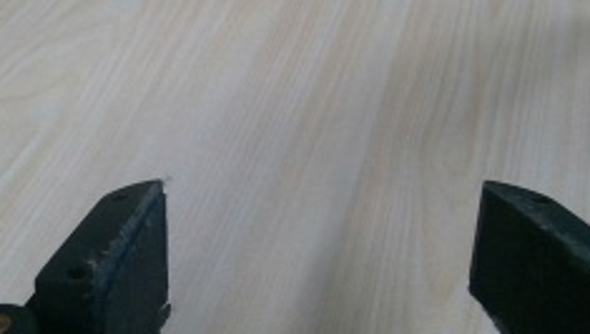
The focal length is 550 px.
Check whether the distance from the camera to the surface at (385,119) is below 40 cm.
Yep.

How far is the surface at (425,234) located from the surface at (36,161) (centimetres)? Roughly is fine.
15 cm.

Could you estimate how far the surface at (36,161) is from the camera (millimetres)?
201 mm.

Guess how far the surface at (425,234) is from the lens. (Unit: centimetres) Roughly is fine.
19 cm.

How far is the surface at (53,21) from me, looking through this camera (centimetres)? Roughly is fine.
25 cm.

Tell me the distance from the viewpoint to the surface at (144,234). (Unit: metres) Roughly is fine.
0.09 m.

